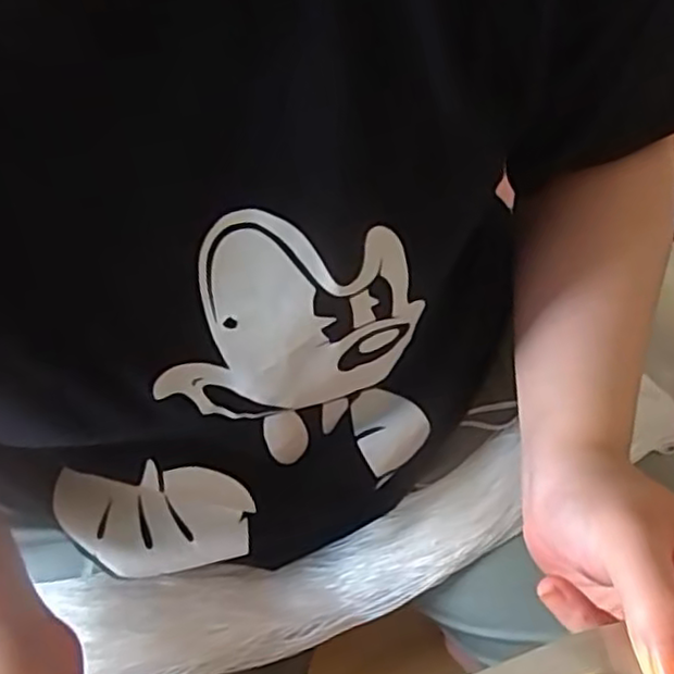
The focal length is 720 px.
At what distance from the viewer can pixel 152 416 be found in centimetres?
32.5

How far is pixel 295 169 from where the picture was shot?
256 mm

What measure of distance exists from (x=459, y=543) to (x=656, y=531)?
0.190 m

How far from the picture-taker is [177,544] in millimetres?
408

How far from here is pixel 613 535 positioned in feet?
0.867

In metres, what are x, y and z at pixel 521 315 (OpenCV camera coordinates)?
(0.103, -0.012, 0.398)

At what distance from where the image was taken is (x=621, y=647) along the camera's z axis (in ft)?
0.835

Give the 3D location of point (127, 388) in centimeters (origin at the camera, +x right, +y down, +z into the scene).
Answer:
(-8.6, 2.1, 30.6)

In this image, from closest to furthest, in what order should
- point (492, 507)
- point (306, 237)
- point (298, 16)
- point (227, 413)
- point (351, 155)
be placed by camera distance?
point (298, 16), point (351, 155), point (306, 237), point (227, 413), point (492, 507)

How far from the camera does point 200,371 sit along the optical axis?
0.313 metres

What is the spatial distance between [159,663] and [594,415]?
0.278 meters

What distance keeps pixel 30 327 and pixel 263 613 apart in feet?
0.822

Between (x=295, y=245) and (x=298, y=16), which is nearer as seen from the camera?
(x=298, y=16)

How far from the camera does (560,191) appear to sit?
0.405 meters

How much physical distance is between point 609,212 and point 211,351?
0.740ft

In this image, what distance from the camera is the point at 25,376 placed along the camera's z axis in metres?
0.285

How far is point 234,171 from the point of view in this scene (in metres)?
0.255

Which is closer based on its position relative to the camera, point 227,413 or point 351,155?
point 351,155

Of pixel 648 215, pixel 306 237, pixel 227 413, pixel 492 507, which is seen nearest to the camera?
pixel 306 237

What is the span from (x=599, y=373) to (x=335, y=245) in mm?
146

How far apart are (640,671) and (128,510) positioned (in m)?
0.278

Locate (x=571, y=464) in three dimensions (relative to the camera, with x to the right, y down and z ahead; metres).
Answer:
(0.101, 0.055, 0.306)

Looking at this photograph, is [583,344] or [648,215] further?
[648,215]
